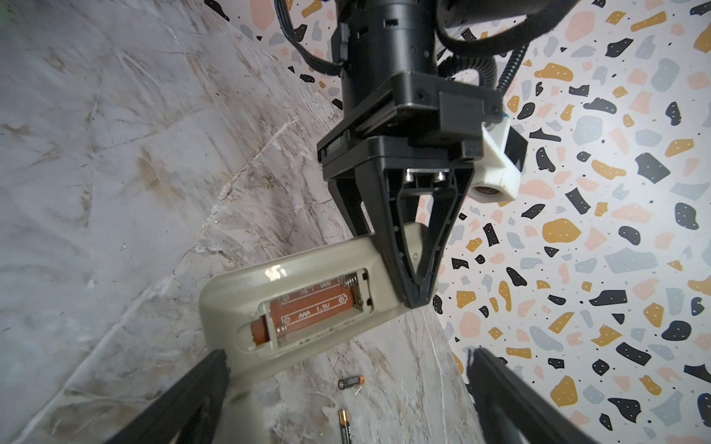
Prompt: The battery seen at x=349, y=381: how far in front of the fingers, along the direction the hand points?
a: 8.5 centimeters
b: 18.8 centimeters
c: 12.6 centimeters
d: 28.1 centimeters
Response: c: 12.6 centimeters

Prompt: In the end effector's frame, where vertically is the battery seen at x=349, y=381 compared with the gripper's line of pointing?
a: down: 21.3 centimeters
b: up: 21.3 centimeters
Response: a: down: 21.3 centimeters

Prompt: What left-right shift would put the TCP in line with the battery seen at x=349, y=381?
Response: right: 0.2 centimeters

